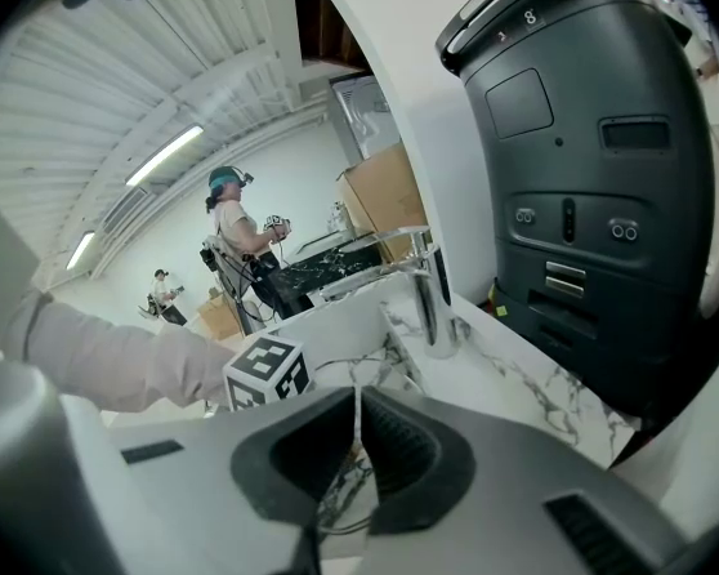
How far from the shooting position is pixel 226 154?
2299mm

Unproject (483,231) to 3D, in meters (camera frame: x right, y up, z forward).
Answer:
(0.486, 0.221, 0.676)

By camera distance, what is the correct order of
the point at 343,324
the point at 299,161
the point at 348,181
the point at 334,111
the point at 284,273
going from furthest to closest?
the point at 299,161, the point at 334,111, the point at 284,273, the point at 348,181, the point at 343,324

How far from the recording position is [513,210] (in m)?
0.40

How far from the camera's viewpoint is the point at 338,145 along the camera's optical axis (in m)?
2.74

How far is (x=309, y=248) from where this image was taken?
1228mm

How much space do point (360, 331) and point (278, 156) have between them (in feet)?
11.08

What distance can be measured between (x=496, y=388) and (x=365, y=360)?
33.7 cm

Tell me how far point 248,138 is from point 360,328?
341.4 cm

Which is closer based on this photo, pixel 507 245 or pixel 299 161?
pixel 507 245

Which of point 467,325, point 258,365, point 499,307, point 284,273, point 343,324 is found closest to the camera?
point 258,365

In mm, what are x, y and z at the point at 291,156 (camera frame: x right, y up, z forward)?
(-1075, 2103, 2694)

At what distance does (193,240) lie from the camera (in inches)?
111.09

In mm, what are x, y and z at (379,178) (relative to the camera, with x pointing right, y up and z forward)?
(76, 414, 684)

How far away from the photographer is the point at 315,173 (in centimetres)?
283.4

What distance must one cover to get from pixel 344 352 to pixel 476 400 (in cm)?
34.3

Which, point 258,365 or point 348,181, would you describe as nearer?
point 258,365

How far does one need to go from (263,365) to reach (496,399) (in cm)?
24.6

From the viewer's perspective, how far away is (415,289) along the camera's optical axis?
219 millimetres

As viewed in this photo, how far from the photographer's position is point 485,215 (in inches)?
25.78

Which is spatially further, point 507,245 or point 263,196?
point 263,196

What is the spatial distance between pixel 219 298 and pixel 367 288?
10.058 feet

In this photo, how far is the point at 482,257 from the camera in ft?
2.34
